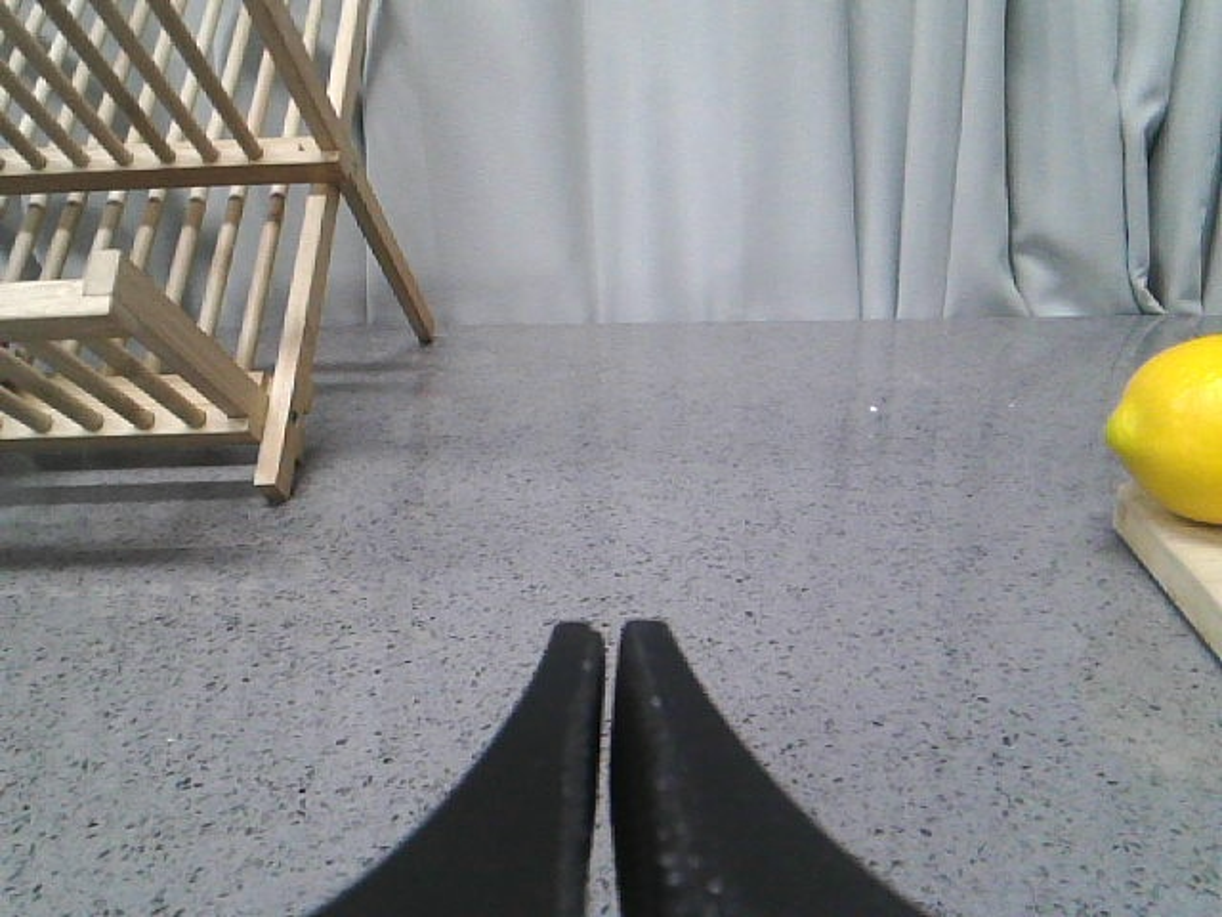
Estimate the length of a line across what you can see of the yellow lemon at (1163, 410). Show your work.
Physical size: about 5.0 cm
Endpoints: (1163, 352), (1163, 505)
Size in pixels = 505 - 352 = 153 px
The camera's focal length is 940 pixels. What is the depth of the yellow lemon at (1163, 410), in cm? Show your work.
Depth = focal length * physical size / size in pixels = 940 * 5.0 / 153 = 30.7 cm
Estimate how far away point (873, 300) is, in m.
0.694
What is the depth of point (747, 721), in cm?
26.6
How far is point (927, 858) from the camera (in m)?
0.218
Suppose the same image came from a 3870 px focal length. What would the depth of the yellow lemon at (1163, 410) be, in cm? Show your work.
Depth = focal length * physical size / size in pixels = 3870 * 5.0 / 153 = 126.5 cm
